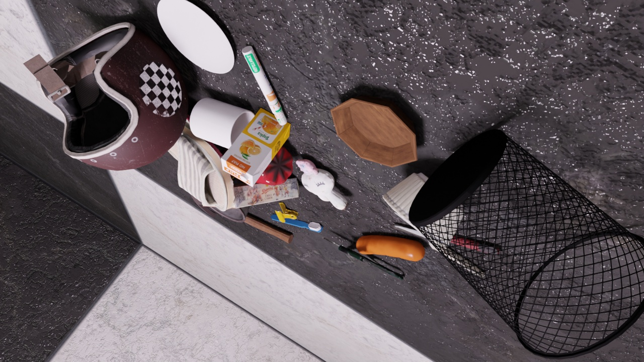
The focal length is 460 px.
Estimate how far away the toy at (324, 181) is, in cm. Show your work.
Opposite edges: (297, 166), (346, 199)
Real span parallel to the image plane ≈ 10.9 cm
Apparent span = √((346 - 297)² + (199 - 166)²) = 59 px
Depth = focal length · real span / apparent span = 460 · 10.9 / 59 = 85.0 cm
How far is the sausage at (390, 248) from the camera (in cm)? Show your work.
Opposite edges: (356, 242), (424, 252)
Real span parallel to the image plane ≈ 13.7 cm
Apparent span = √((424 - 356)² + (252 - 242)²) = 69 px
Depth = focal length · real span / apparent span = 460 · 13.7 / 69 = 91.3 cm
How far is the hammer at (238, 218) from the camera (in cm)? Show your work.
Opposite edges: (191, 198), (293, 235)
Real span parallel to the image plane ≈ 29.3 cm
Apparent span = √((293 - 191)² + (235 - 198)²) = 109 px
Depth = focal length · real span / apparent span = 460 · 29.3 / 109 = 123.7 cm
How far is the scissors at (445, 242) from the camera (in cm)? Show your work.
Opposite edges: (397, 223), (482, 276)
Real span parallel to the image plane ≈ 17.5 cm
Apparent span = √((482 - 397)² + (276 - 223)²) = 100 px
Depth = focal length · real span / apparent span = 460 · 17.5 / 100 = 80.5 cm
